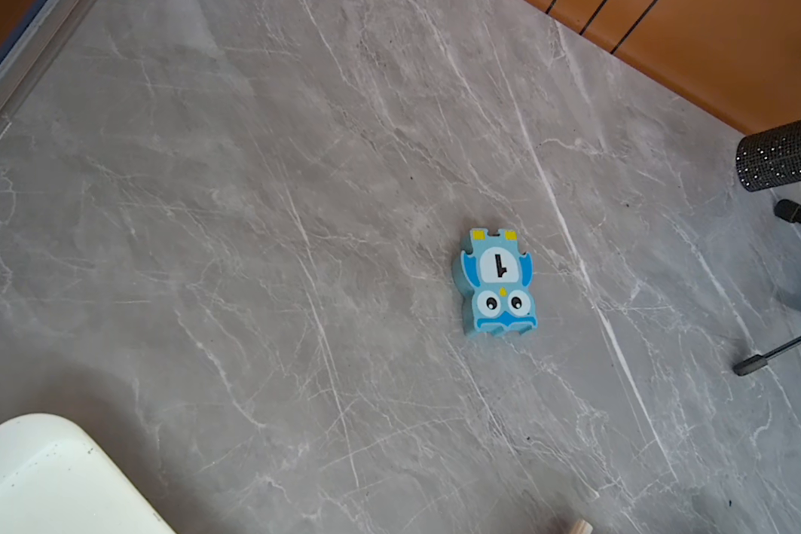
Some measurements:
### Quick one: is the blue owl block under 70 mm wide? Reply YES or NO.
YES

